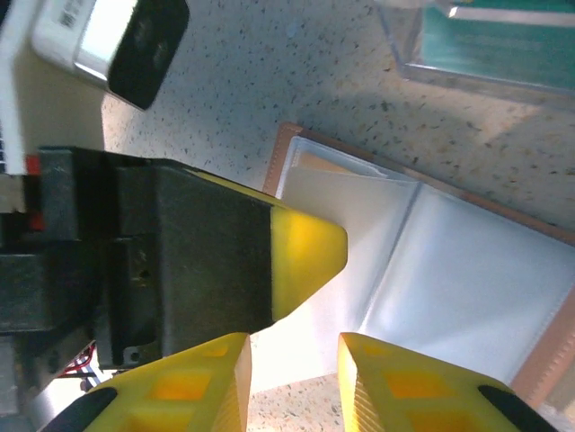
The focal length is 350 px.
is the card holder located at [467, 270] further away than 4in from cam
=> Yes.
is the spot at pixel [484, 287] further away than 10in from cam
=> No.
is the spot at pixel [60, 72] further away than 2in from cam
=> Yes.
is the spot at pixel [323, 369] further away than 5in from cam
=> Yes.
is the spot at pixel [410, 272] further away than 10in from cam
=> No.
is the spot at pixel [65, 348] further away than 6.5in from cam
=> No.
What's the depth of the spot at pixel [62, 170] in this frame? Reply in plain English.
=> Around 3.4in.
what is distance of the spot at pixel [310, 223] to the camera
Reply in plain English.
=> 4.3in, roughly.
